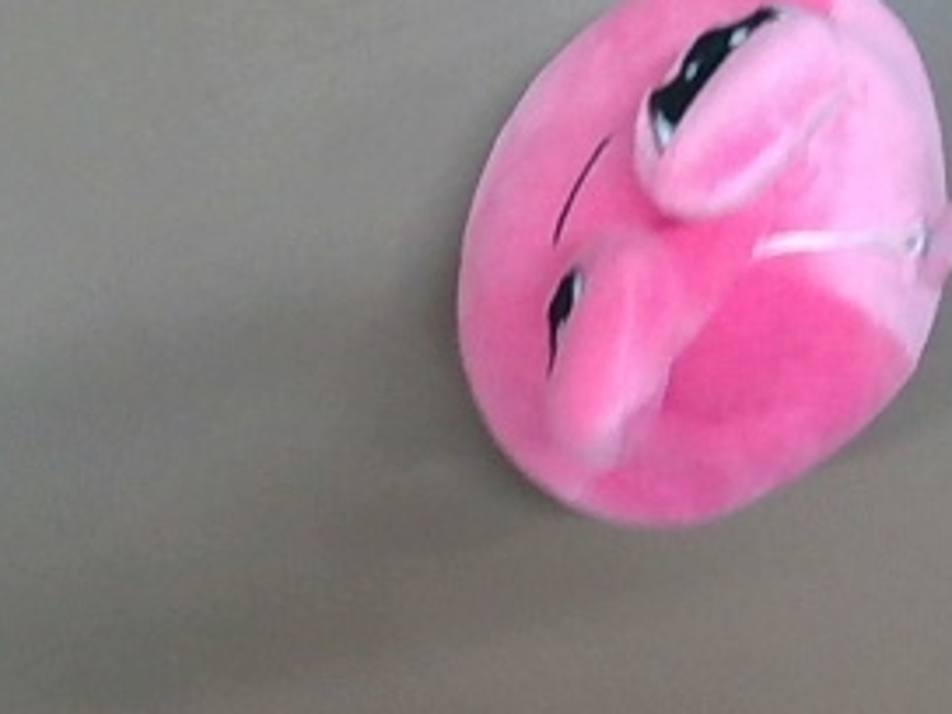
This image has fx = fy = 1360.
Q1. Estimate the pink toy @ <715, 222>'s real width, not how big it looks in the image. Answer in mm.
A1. around 174 mm

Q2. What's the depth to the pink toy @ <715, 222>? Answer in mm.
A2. around 362 mm

